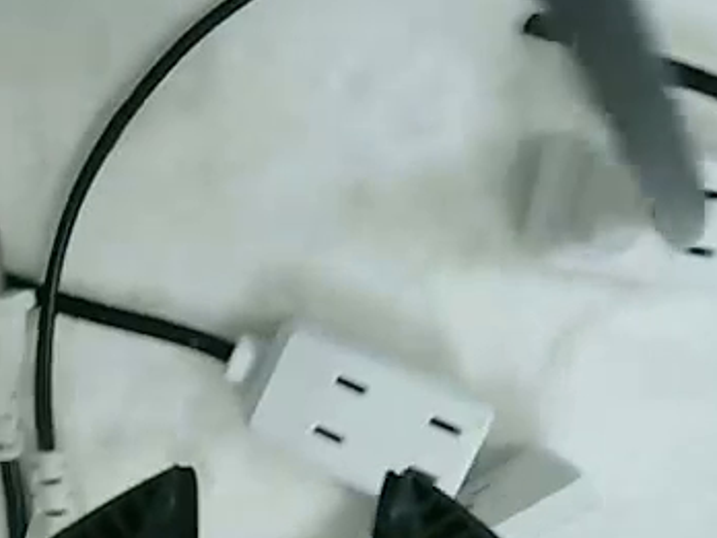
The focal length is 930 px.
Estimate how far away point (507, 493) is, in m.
0.198
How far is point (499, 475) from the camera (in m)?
0.206
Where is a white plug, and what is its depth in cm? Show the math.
Pixel: (359, 415)
Edges: (230, 369), (469, 463)
Size in pixels = sqrt((469 - 230)**2 + (463 - 369)**2) = 257 px
Actual size ~ 5.6 cm
Depth = focal length * actual size / size in pixels = 930 * 5.6 / 257 = 20.3 cm
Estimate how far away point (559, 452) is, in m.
0.222
